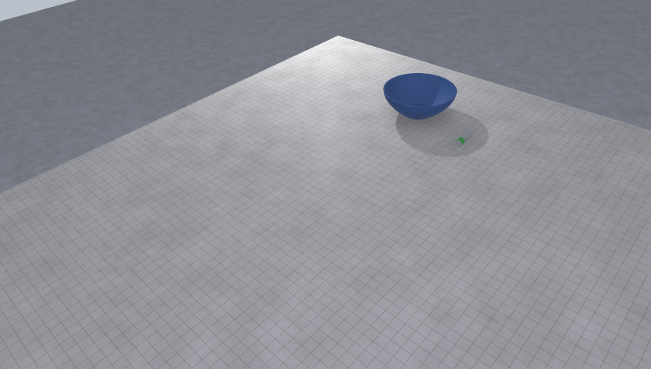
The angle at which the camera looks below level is 39°.
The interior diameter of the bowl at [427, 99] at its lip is 151 mm.
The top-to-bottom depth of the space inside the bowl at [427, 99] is 54 mm.
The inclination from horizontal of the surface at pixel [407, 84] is 57°.
